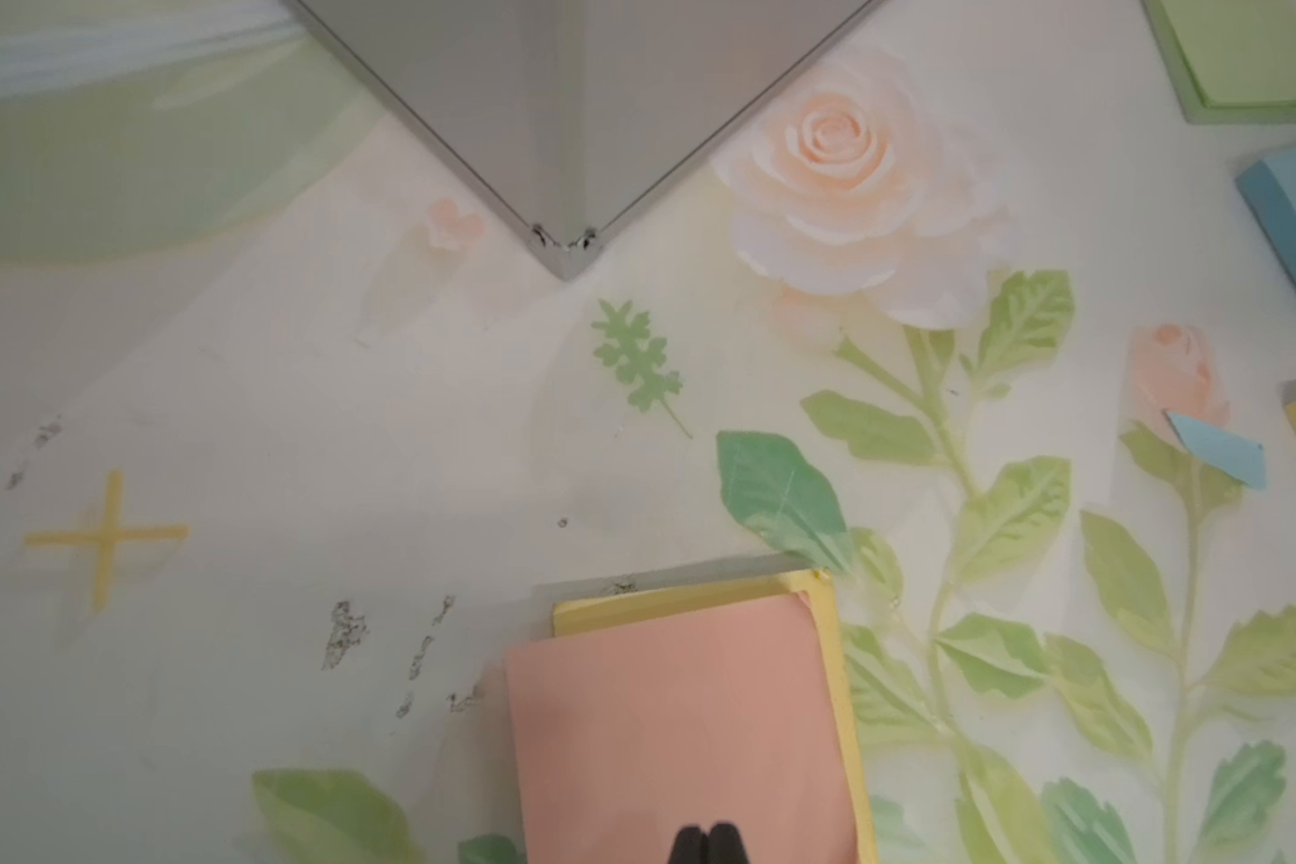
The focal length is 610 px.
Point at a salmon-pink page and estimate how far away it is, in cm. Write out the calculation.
Pixel: (675, 718)
Edge pixels: (526, 838), (845, 775)
Apparent span = √((845 − 526)² + (838 − 775)²) = 325 px
Real span ≈ 7.5 cm
Distance from the camera = focal length × real span / apparent span = 610 × 7.5 / 325 = 14.1 cm
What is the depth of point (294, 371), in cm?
16.7
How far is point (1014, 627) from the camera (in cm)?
19.2
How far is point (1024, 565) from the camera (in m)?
0.198
